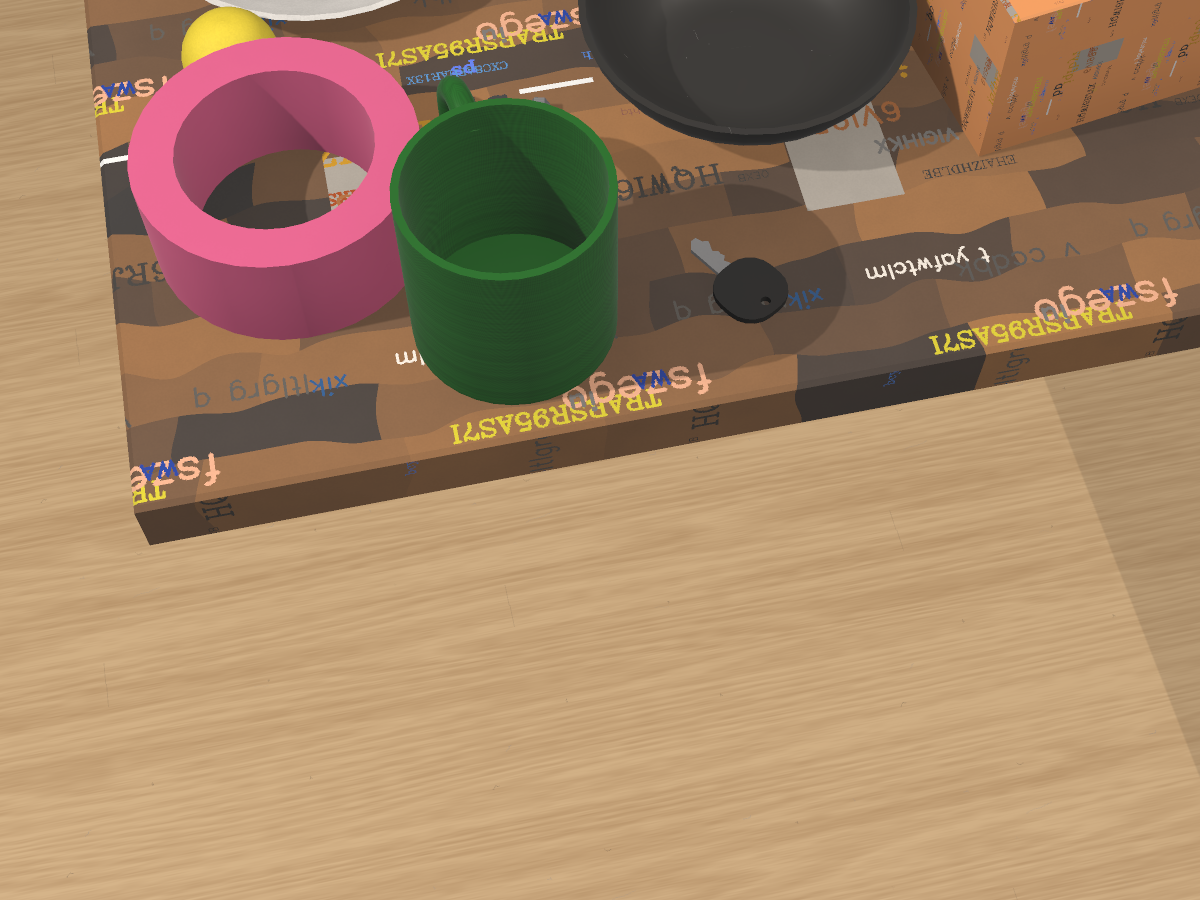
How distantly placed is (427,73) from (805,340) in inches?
7.97

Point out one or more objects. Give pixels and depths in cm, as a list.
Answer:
- key [743,285]: 71.5 cm

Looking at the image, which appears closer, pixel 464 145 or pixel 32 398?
pixel 464 145

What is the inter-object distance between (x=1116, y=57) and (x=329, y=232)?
1.036 feet

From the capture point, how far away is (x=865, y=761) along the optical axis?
5.161 ft

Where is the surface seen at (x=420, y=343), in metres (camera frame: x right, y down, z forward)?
(-0.068, -0.040, 0.692)

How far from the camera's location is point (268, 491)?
0.680m

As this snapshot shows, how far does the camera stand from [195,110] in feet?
2.314

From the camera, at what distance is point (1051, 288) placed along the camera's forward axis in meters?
0.717

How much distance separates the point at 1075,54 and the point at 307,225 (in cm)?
30.2

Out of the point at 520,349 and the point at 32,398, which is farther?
the point at 32,398

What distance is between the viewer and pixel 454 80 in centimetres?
68.0

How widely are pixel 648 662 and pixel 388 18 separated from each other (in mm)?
920

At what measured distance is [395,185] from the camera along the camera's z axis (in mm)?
642

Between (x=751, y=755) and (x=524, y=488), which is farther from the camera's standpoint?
(x=524, y=488)

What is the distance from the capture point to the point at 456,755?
1578 millimetres

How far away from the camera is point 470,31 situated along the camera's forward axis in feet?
2.575

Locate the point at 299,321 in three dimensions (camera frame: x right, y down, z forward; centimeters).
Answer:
(-11.4, -4.9, 69.8)
